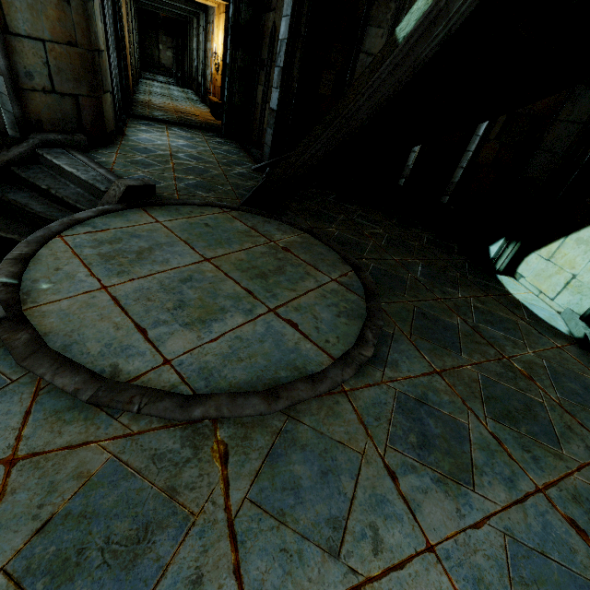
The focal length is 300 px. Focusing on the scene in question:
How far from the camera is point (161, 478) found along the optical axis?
1.48 m

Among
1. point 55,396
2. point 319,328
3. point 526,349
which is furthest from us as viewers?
point 526,349

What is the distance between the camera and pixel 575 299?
12.5 feet

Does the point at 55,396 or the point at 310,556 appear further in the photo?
the point at 55,396

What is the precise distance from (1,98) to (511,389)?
7.61 m

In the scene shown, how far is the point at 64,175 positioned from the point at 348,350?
16.2ft

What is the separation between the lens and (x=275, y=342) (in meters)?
2.41

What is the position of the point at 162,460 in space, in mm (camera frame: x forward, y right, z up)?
(1548, -694, -868)

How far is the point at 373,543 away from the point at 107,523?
4.08ft

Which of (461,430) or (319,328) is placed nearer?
(461,430)

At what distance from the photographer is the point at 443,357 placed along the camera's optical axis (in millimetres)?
2721

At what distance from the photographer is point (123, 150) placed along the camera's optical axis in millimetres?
5672

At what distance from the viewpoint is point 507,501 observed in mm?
1764

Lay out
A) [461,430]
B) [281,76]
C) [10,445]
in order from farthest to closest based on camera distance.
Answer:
1. [281,76]
2. [461,430]
3. [10,445]

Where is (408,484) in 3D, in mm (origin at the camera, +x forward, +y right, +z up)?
(1719, 663, -1104)

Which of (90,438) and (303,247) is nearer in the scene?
(90,438)

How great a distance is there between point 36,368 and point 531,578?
292 centimetres

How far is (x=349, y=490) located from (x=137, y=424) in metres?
1.24

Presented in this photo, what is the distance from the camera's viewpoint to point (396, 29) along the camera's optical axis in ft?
9.76

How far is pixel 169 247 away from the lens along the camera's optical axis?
323cm

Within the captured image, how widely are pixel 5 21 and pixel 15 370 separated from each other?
16.9ft

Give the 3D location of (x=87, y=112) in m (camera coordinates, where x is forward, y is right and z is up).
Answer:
(5.11, -3.60, 3.17)

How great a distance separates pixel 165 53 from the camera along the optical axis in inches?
1202
